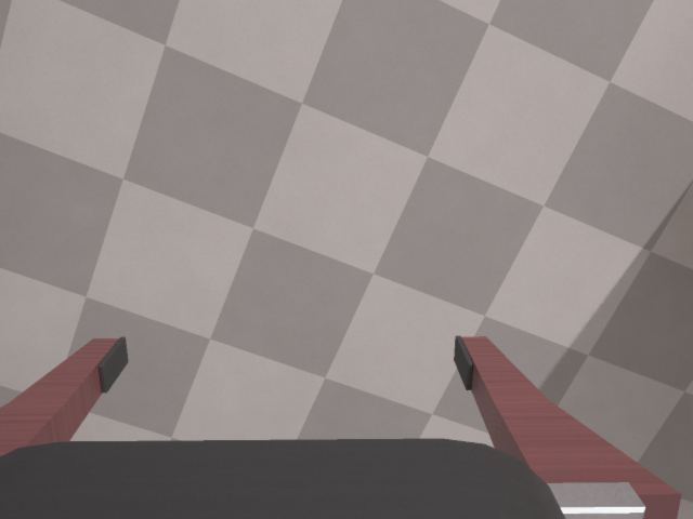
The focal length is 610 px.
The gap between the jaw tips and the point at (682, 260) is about 5.4 inches.
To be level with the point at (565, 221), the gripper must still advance 2.2 inches.
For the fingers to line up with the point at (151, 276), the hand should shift 1.9 inches left.
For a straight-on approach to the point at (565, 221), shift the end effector 3.3 inches right and 0.7 inches up.
